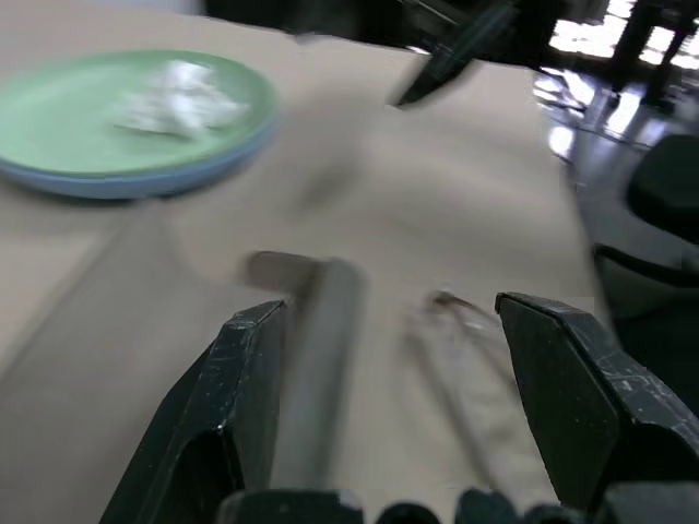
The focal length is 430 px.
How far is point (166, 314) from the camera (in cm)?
18.6
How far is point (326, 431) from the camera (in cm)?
13.3
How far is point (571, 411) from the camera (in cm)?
7.1
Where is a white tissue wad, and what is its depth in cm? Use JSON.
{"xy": [180, 100], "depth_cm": 31.9}
